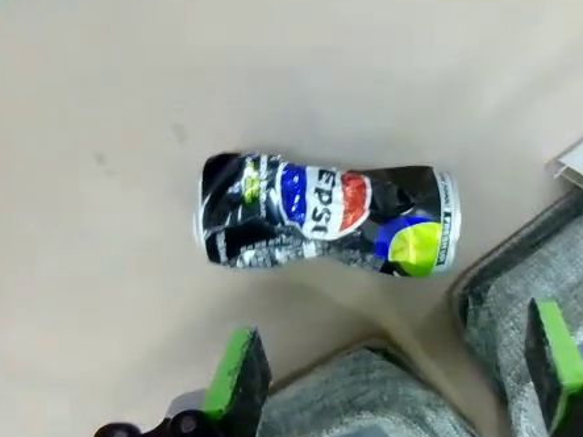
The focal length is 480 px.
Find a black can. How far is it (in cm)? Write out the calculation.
Position in the image: (329, 216)
Edges: (198, 208), (460, 221)
Apparent span = √((460 − 198)² + (221 − 208)²) = 262 px
Physical span ≈ 12.5 cm
Depth = focal length × physical span ÷ apparent span = 480 × 12.5 ÷ 262 = 22.9 cm
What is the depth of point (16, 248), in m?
0.31
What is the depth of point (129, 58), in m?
0.28
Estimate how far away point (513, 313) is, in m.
0.20
